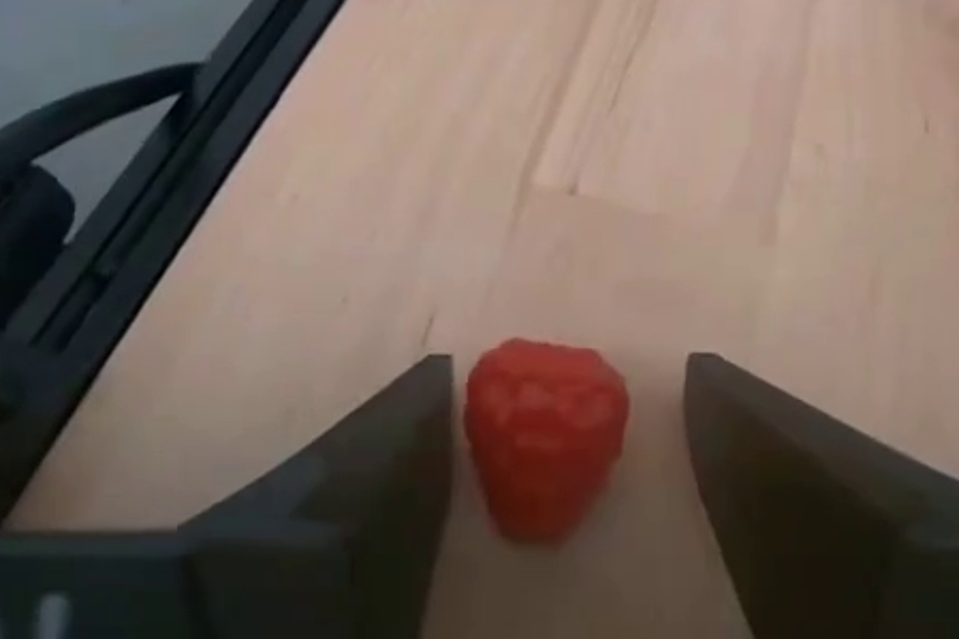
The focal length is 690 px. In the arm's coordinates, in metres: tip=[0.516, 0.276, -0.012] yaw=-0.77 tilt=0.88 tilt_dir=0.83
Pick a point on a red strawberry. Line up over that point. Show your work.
Red strawberry: at (545, 434)
Spot straight below the gripper: (580, 375)
Offset right in the image ≈ -0.007 m
Offset up in the image ≈ -0.016 m
Image right, in the arm's axes = (cos(yaw), sin(yaw)) = (cos(-0.77), sin(-0.77)) = (0.718, -0.696)
Image up, in the arm's axes = (-sin(yaw), cos(yaw)) = (0.696, 0.718)
Move = offset right * image right + offset up * image up = -0.007 * (0.718, -0.696) + (-0.016) * (0.696, 0.718) = (-0.016, -0.007) m
Target = tip + move = (0.516, 0.276) + (-0.016, -0.007) = (0.500, 0.269) m
Length of the move = sqrt((-0.016)^2 + (-0.007)^2) = 0.017 m
Lined up already (within 0.02 m)? 0.017 < 0.02, so yes
